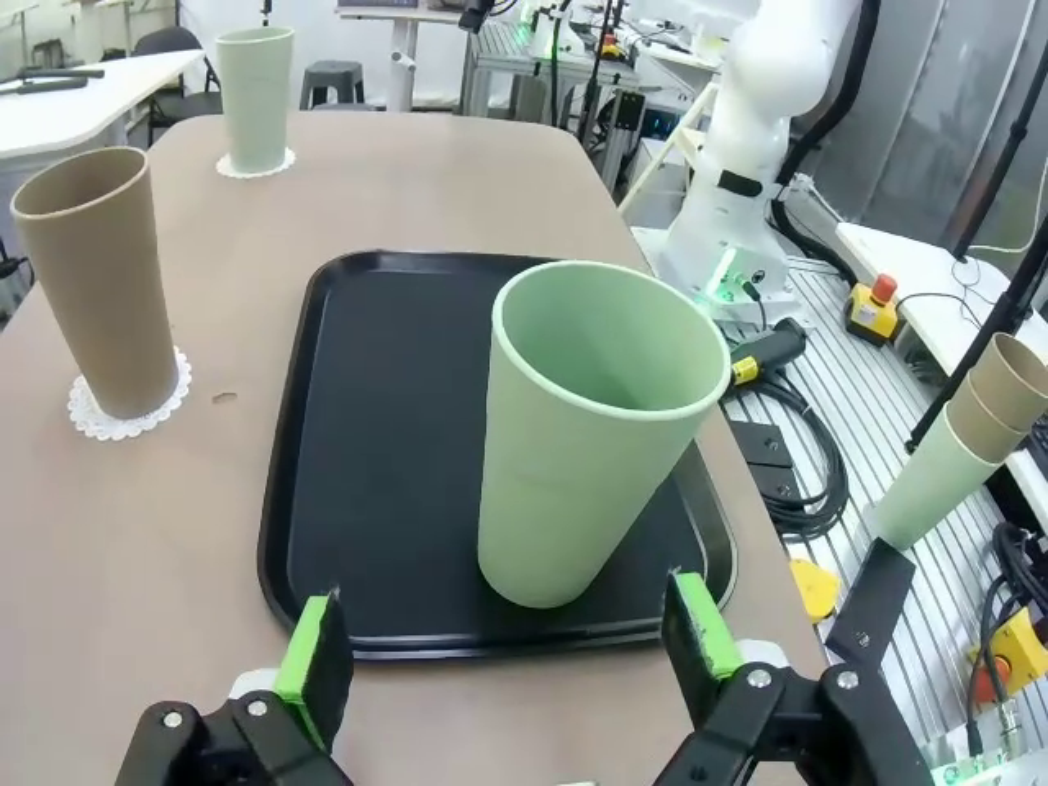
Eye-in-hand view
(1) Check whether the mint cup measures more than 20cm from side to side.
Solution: No.
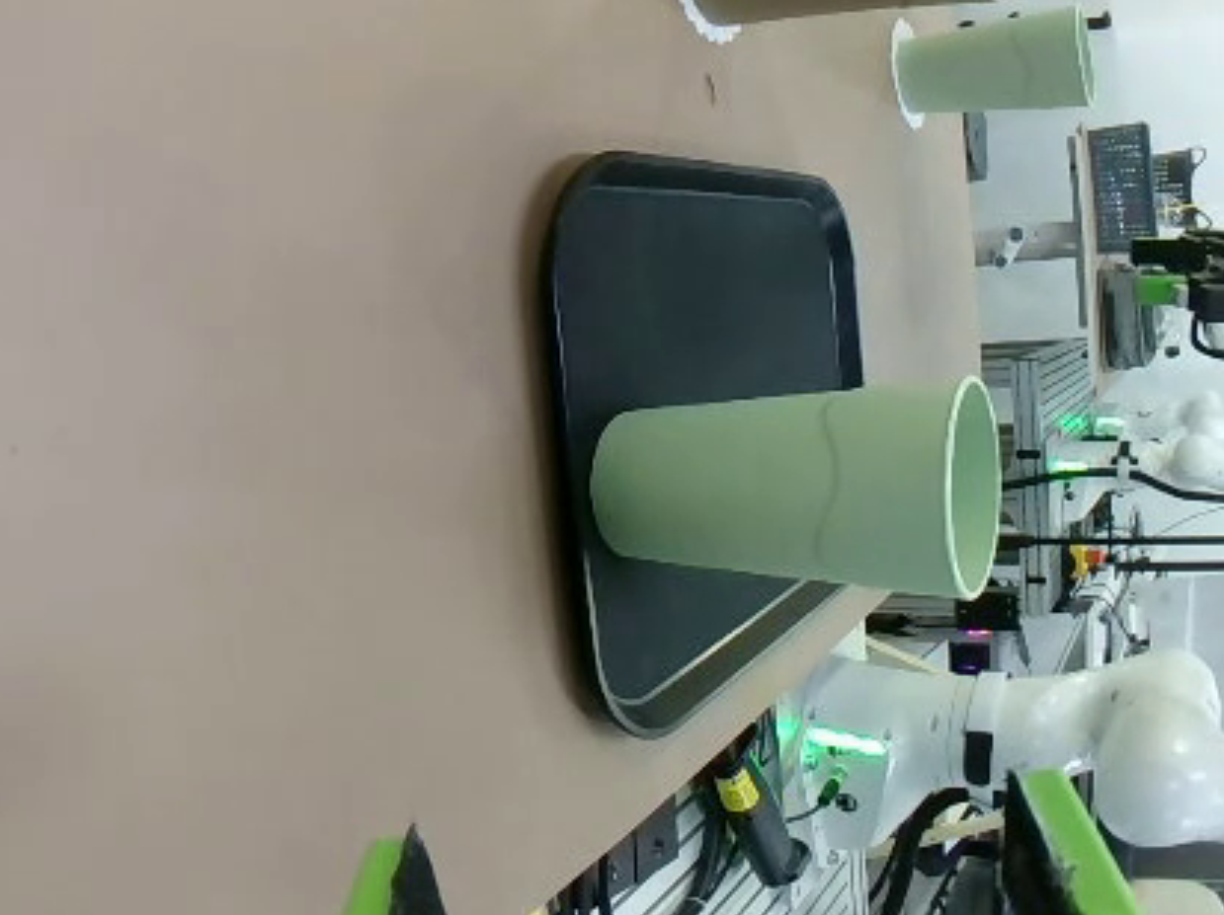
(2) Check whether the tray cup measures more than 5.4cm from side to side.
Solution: Yes.
